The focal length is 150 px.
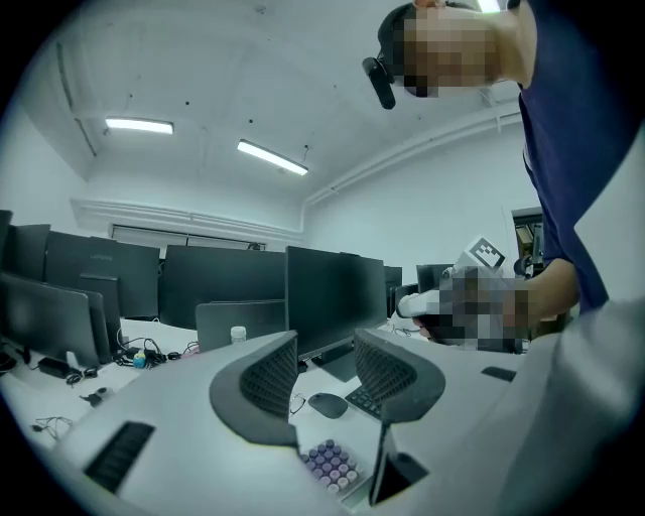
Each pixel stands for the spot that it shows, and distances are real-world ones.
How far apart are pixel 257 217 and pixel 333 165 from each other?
2.020 m

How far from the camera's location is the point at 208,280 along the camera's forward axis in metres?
0.577

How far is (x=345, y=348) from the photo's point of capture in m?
0.592

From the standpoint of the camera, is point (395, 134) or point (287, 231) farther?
point (287, 231)

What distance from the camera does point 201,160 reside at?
2.183 meters

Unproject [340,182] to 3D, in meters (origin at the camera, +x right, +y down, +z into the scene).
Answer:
(0.315, -1.444, 2.780)

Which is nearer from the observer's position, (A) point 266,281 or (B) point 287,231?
(A) point 266,281

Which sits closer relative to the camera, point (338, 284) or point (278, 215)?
point (338, 284)

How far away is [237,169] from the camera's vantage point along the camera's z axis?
286.5cm

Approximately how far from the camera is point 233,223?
2.711 meters

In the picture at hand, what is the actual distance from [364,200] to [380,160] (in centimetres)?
79.8

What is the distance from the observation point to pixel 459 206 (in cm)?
152.2

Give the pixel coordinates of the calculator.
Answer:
[333,467]

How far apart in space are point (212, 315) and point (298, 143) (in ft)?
9.819

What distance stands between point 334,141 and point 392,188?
52.52 inches

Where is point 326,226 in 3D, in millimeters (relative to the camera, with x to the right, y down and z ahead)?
(49, -723, 3535)

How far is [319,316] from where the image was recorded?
43.7 centimetres

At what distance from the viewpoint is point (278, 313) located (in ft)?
1.690
